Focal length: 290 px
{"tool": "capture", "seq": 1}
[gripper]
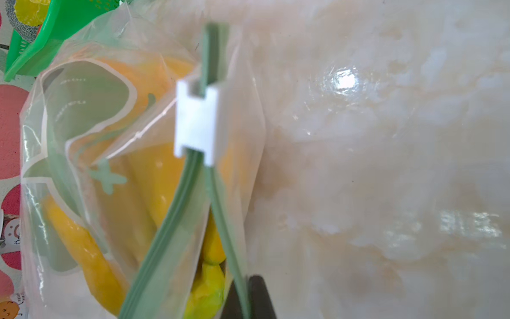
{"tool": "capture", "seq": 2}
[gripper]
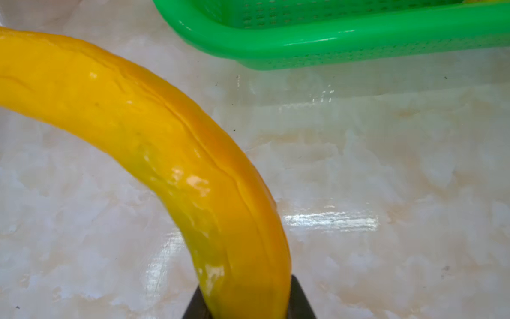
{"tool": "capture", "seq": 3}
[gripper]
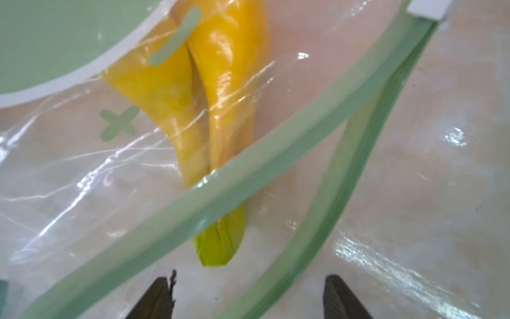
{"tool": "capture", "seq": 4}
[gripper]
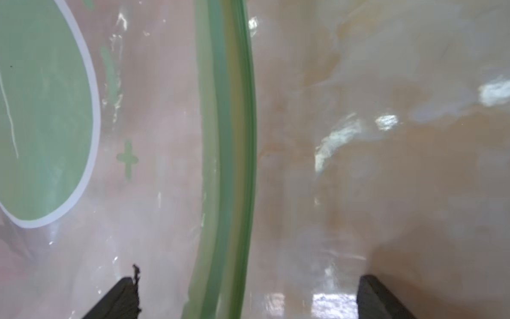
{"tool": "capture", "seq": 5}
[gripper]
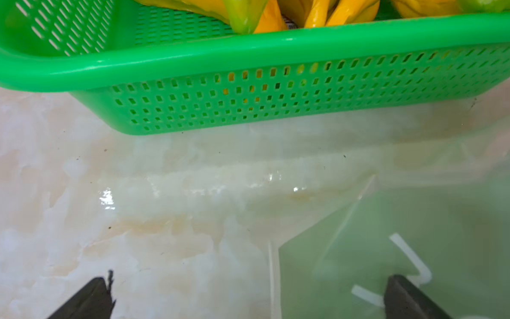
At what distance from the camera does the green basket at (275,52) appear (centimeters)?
11.4 centimetres.
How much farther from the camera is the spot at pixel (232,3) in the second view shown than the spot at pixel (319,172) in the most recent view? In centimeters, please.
5.0 centimetres.
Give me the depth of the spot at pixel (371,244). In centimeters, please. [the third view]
14.6 centimetres.
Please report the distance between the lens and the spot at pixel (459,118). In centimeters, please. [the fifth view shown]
22.5 centimetres.
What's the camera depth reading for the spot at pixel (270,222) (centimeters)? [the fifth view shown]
18.3 centimetres.
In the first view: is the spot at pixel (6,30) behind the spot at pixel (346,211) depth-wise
Yes.
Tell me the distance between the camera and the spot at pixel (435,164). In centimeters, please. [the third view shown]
14.7 centimetres.
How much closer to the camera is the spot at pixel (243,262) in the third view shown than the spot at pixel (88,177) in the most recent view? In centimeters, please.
3.7 centimetres.
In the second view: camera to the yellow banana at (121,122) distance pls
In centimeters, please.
6.9 centimetres.
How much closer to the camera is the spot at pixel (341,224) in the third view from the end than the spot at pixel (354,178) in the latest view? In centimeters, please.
5.0 centimetres.
